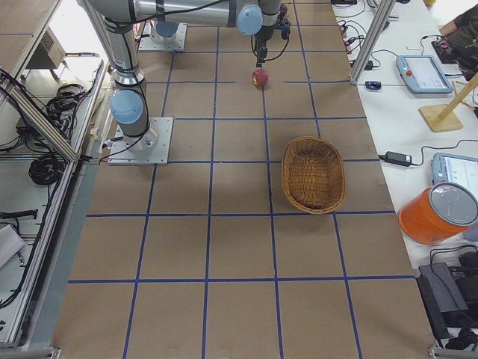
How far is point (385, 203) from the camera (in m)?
1.084
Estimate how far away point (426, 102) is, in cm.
144.7
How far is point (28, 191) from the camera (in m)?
1.858
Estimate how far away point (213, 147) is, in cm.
121.8
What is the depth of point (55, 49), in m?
2.254
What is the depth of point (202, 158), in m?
1.189
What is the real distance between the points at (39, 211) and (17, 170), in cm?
41.0
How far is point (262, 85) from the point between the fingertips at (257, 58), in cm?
25.8
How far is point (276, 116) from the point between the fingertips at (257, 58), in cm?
27.9
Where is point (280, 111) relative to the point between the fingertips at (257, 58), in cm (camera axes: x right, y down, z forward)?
12.3, 17.9, 17.7
